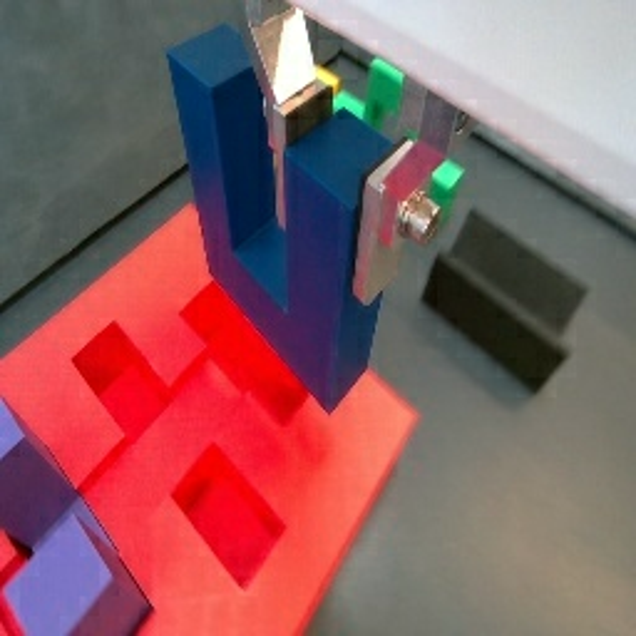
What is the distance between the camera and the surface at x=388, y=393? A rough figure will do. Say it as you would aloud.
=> Two hundred sixty-eight millimetres
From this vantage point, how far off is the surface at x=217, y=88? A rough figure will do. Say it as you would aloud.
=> One hundred forty-eight millimetres
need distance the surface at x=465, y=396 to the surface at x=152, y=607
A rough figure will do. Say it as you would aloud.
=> Two hundred sixty-one millimetres
